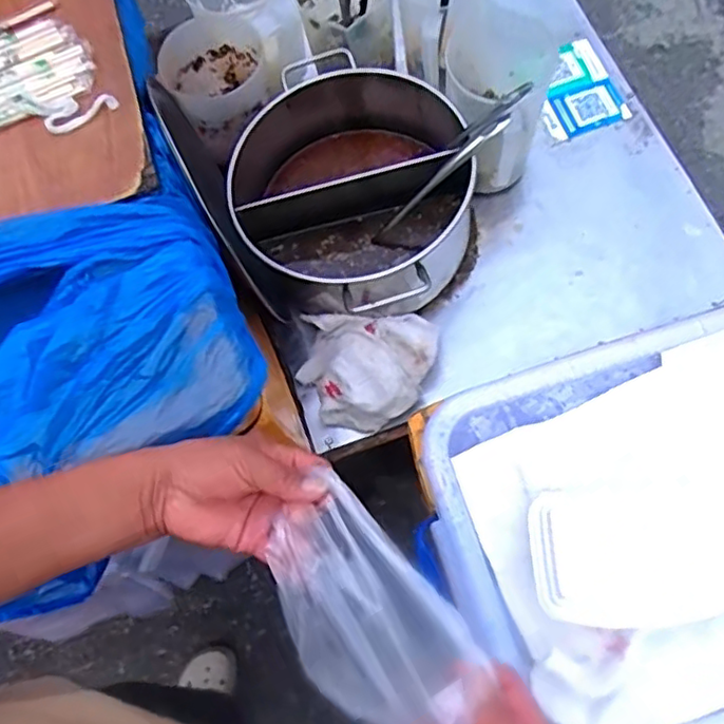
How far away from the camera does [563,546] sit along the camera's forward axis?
0.598 meters

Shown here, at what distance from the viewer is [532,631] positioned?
61.9cm

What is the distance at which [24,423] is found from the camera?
1.854 ft

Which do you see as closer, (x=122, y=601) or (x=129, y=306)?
(x=129, y=306)

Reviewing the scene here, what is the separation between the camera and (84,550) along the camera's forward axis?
44.3 centimetres

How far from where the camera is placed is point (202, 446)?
48.7 centimetres

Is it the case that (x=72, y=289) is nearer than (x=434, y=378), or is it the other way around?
(x=72, y=289)

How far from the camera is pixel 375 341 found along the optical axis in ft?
2.694

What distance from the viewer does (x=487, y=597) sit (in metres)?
0.633

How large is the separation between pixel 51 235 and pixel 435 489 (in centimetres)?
44.1

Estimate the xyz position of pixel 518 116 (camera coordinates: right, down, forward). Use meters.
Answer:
(0.179, -0.281, 0.751)

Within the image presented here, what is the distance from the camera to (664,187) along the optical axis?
36.58 inches

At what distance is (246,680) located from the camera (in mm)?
1359

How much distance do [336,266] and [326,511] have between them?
0.487 metres

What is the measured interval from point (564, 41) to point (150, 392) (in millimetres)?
859

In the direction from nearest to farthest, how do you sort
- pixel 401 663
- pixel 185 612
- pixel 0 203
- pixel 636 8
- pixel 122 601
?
pixel 401 663, pixel 0 203, pixel 122 601, pixel 185 612, pixel 636 8

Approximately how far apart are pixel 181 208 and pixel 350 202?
0.973 ft

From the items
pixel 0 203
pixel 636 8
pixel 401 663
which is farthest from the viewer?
pixel 636 8

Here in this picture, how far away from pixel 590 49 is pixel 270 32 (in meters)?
0.508

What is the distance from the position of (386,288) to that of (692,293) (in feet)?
1.343

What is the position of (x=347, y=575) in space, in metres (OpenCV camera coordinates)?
(-0.010, 0.144, 0.443)

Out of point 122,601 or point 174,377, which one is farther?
point 122,601

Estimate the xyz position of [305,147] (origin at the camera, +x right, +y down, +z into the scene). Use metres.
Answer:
(-0.080, -0.304, 0.930)
